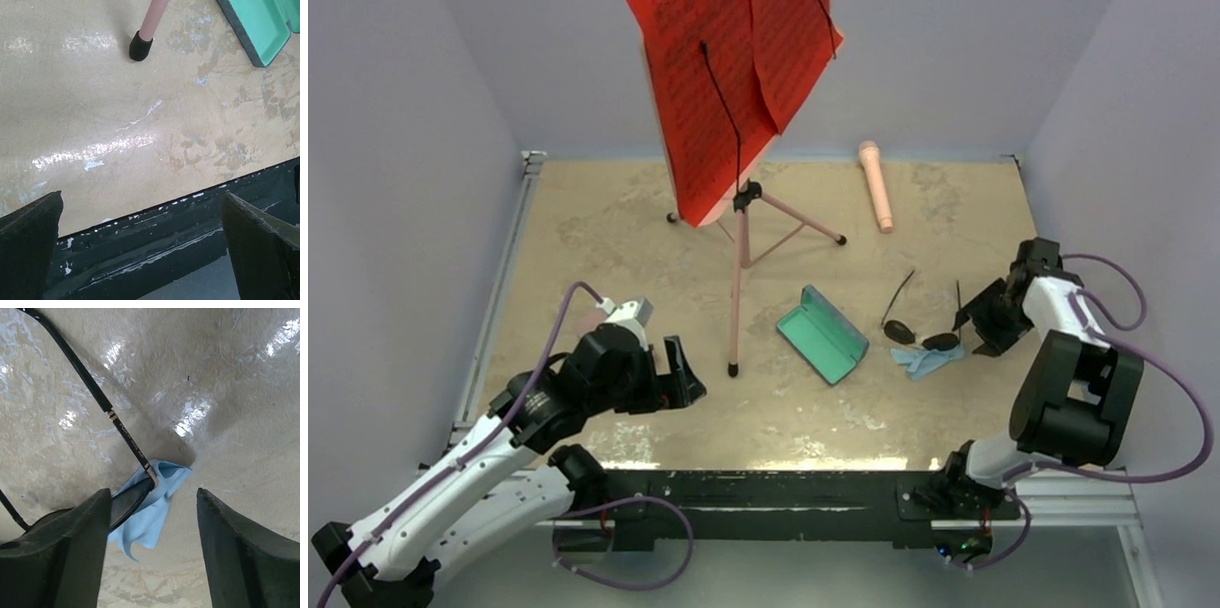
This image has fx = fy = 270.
Question: How far ahead of the fingertips is the open case at pixel x=267, y=25, measured along the gripper's pointing direction? Measure in mm. Return JSON.
Answer: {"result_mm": 276}

Question: To grab the open case at pixel x=267, y=25, do I steer left or right? Return JSON.
Answer: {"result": "right"}

